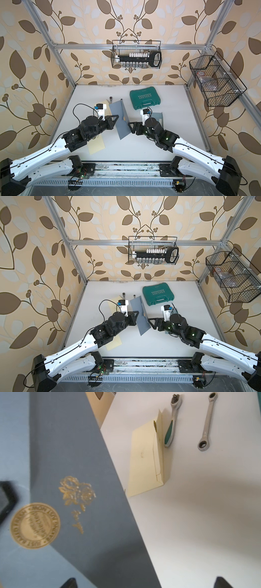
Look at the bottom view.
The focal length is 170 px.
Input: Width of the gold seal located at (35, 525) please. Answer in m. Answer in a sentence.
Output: For the gold seal located at (35, 525), the width is 0.030 m.
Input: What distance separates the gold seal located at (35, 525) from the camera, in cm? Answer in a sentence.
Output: In this image, the depth of the gold seal located at (35, 525) is roughly 10.7 cm.
